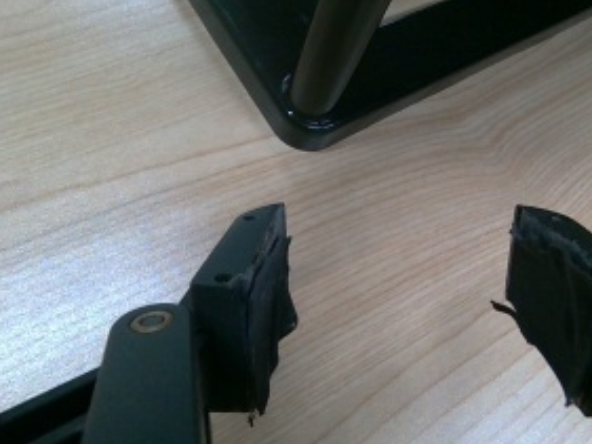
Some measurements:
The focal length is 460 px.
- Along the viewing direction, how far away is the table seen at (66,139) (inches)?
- roughly 5.5 inches
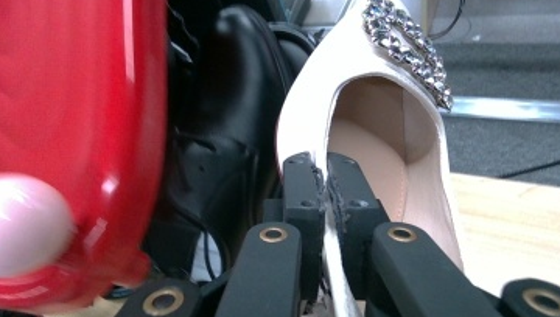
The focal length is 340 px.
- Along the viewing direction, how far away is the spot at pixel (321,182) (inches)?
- roughly 3.8 inches
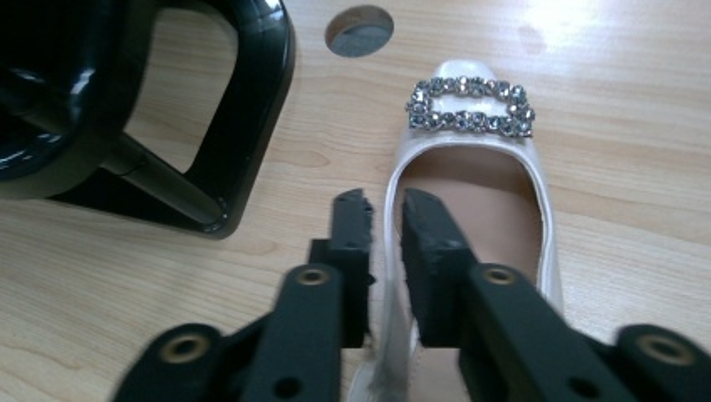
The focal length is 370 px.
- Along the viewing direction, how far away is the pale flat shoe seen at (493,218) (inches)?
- roughly 7.4 inches
